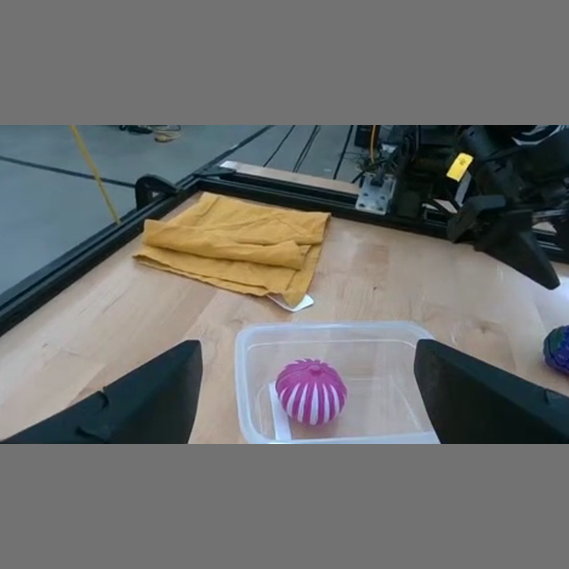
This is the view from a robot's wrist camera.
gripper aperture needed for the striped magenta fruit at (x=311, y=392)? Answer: 56 mm.
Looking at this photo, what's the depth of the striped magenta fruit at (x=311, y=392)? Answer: 304 mm.
